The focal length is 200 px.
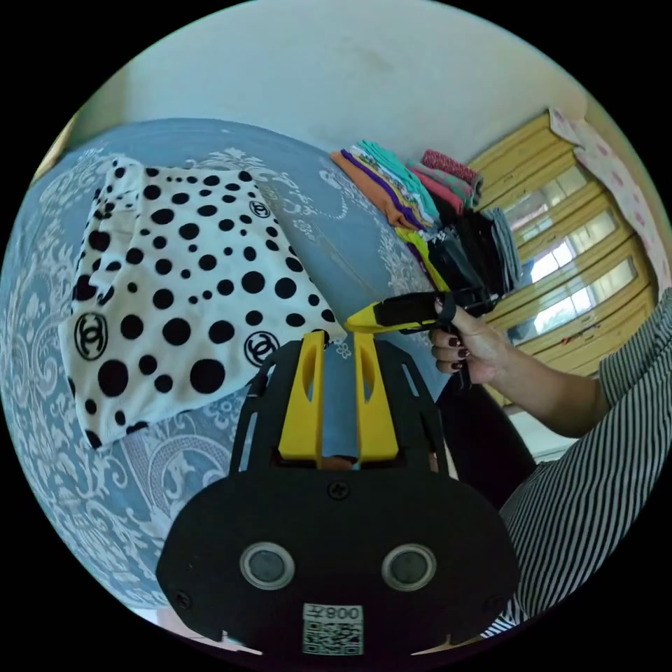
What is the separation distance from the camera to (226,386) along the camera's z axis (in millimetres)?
206

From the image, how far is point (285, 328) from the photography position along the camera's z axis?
27.6cm

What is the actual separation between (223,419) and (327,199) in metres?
0.716

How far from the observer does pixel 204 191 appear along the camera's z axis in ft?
0.854

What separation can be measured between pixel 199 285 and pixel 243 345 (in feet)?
0.371

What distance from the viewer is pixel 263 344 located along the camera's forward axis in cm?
25.5

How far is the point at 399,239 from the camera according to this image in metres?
0.809

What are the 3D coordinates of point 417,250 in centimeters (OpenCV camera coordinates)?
(37.6, -42.4, 81.6)

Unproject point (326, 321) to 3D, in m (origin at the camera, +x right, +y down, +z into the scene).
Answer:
(-0.016, -0.030, 0.303)

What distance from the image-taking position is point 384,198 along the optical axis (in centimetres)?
77.4

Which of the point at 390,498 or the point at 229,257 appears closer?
the point at 390,498

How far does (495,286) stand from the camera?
1054 millimetres

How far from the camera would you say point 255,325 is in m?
0.261

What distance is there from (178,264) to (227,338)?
0.140 m

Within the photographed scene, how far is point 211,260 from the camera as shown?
0.250 meters

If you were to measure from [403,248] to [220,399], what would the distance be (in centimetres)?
86.7

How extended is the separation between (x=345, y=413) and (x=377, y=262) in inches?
18.56

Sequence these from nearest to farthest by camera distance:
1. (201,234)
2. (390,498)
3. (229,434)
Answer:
(390,498), (229,434), (201,234)

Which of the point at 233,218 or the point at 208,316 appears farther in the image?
the point at 233,218

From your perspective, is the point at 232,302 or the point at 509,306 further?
the point at 509,306

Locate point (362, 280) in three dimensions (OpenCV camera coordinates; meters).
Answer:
(0.067, -0.158, 0.493)

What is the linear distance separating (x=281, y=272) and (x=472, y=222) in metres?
1.448

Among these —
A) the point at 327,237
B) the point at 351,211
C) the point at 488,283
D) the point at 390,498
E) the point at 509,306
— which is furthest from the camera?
the point at 509,306
